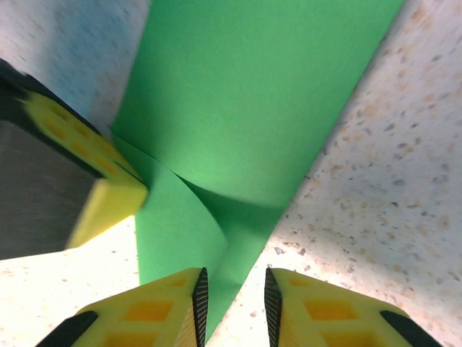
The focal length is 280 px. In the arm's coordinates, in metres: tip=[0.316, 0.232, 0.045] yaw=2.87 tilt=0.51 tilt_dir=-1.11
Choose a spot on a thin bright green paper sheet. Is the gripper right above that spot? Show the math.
Thin bright green paper sheet: at (241, 84)
Going straight down, the gripper lands at: (263, 248)
Offset right in the picture ≈ -0.008 m
Offset up in the picture ≈ 0.071 m
Picture right, in the arm's axes = (cos(yaw), sin(yaw)) = (cos(2.87), sin(2.87)) = (-0.963, 0.268)
Picture up, in the arm's axes = (-sin(yaw), cos(yaw)) = (-0.268, -0.963)
Move = offset right · picture right + offset up · picture up = -0.008 · (-0.963, 0.268) + 0.071 · (-0.268, -0.963) = (-0.011, -0.071) m
New position = tip + move = (0.316, 0.232) + (-0.011, -0.071) = (0.305, 0.161) m
Length of the move = √((-0.011)² + (-0.071)²) = 0.072 m
Lined up (within 0.02 m)? 0.072 ≥ 0.02, so no
